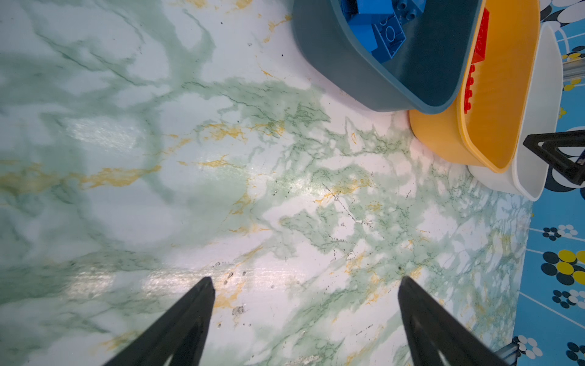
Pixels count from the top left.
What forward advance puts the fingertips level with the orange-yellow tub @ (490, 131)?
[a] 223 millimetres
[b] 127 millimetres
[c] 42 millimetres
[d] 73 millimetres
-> a
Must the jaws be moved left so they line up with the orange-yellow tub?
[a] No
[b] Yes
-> a
